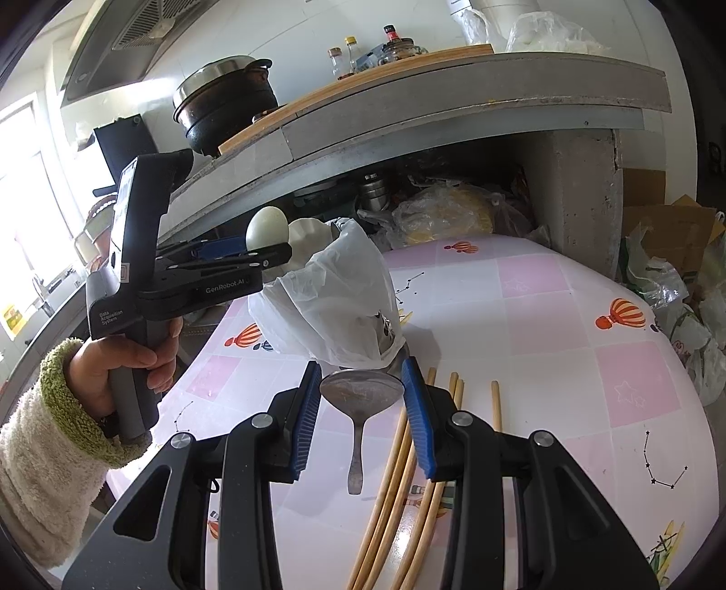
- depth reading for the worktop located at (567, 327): 25.2 cm
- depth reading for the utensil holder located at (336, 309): 21.1 cm
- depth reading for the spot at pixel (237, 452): 6.3 cm
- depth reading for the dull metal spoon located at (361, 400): 12.3 cm
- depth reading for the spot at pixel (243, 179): 39.6 cm
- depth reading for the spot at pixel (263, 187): 43.5 cm
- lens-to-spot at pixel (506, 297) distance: 33.1 cm
